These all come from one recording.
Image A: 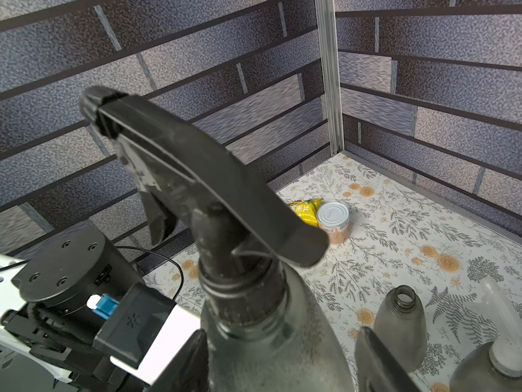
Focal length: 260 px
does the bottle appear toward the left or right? right
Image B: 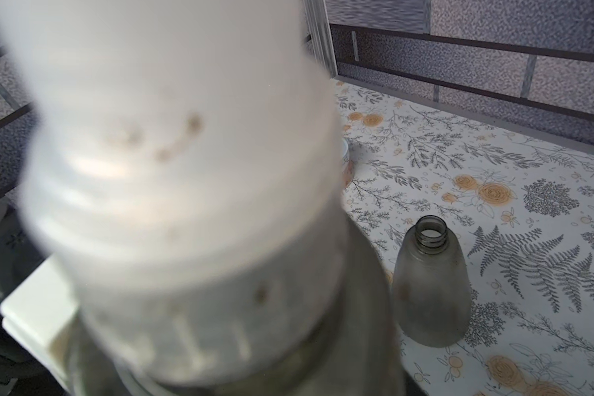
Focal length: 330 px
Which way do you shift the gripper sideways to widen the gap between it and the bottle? left
